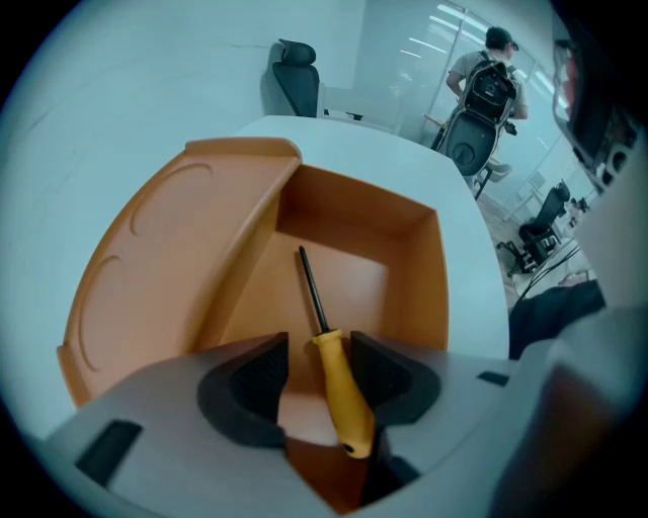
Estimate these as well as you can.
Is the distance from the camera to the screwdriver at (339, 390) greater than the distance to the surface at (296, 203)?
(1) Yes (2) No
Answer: 2
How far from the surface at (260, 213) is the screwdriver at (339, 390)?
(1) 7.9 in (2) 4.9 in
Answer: 2
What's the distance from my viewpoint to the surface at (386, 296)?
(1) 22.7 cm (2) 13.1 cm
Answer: 2
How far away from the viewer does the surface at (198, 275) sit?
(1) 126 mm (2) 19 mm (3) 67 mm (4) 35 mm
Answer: 3
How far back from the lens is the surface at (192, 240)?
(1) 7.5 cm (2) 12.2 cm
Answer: 1
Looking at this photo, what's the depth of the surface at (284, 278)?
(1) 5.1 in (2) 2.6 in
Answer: 1
